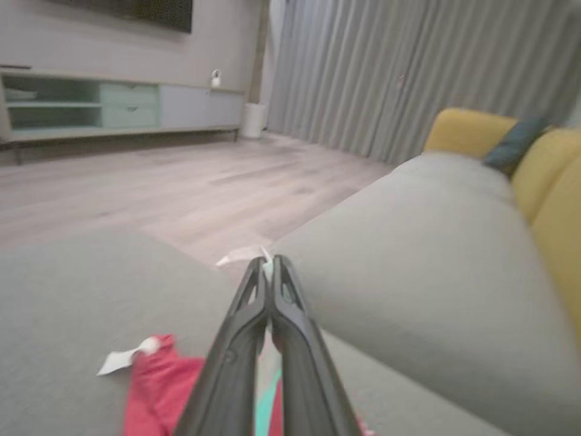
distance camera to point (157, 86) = 2.174 m
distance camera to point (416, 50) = 3.167 m
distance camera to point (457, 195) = 1.146 m
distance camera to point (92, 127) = 1.926 m
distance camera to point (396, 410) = 0.277 m
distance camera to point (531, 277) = 0.643 m
